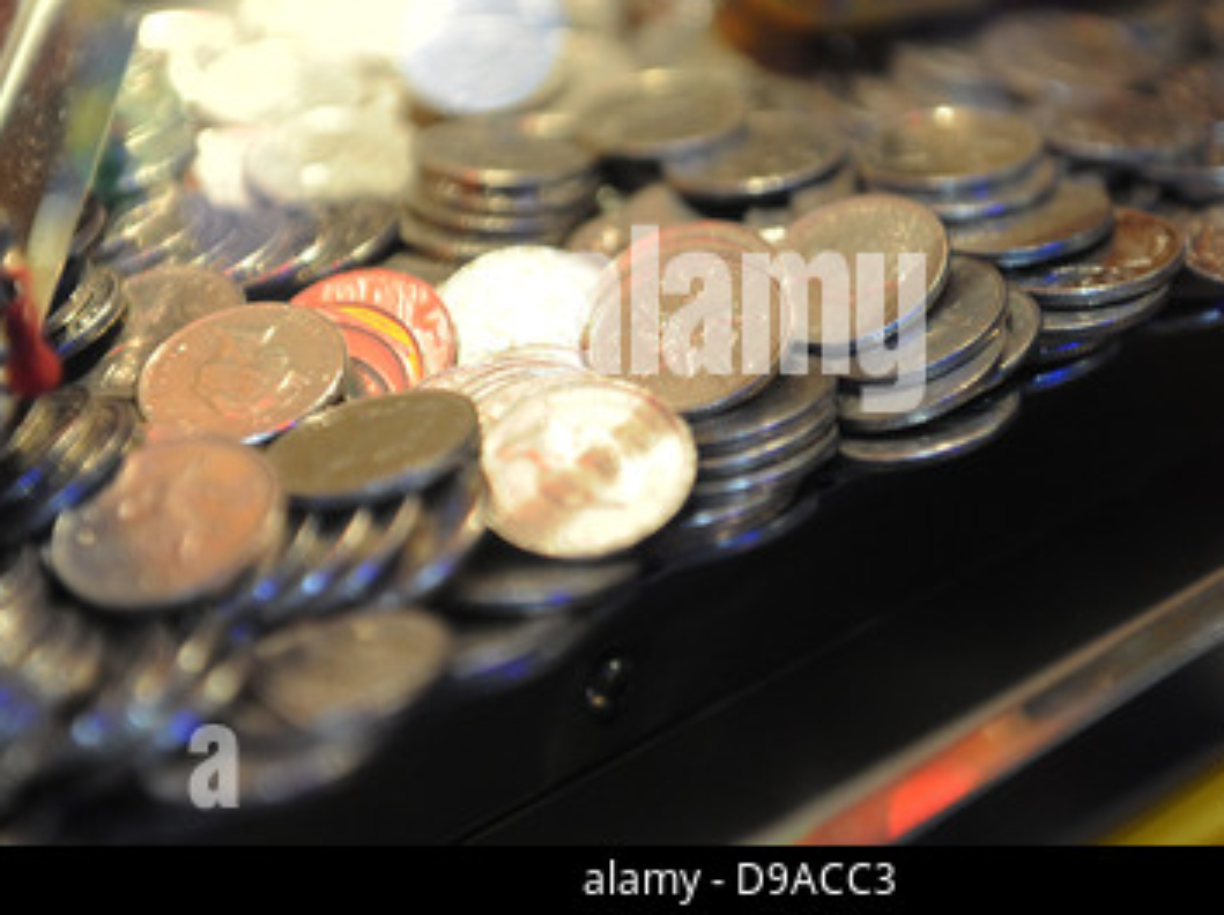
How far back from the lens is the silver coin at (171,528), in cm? 24 cm
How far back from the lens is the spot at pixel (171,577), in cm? 23 cm
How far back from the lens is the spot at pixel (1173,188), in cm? 31 cm
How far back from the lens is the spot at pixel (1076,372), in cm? 28 cm
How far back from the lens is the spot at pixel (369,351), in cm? 27 cm
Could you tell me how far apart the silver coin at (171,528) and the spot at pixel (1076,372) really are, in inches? 4 in
